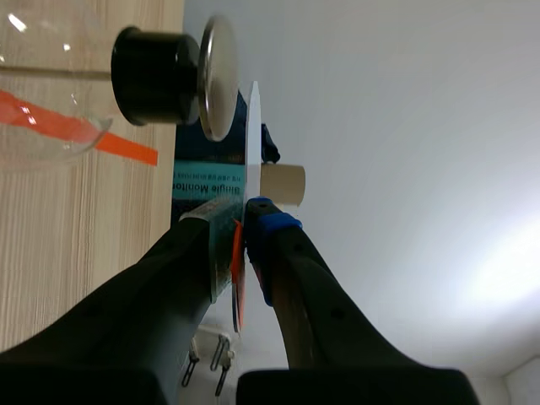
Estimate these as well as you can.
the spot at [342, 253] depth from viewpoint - 1.47 m.
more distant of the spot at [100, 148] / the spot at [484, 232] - The spot at [484, 232].
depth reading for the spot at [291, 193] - 0.62 m.
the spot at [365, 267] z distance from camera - 1.52 m.
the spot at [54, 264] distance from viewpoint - 0.26 m.
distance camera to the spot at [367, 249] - 1.43 m.
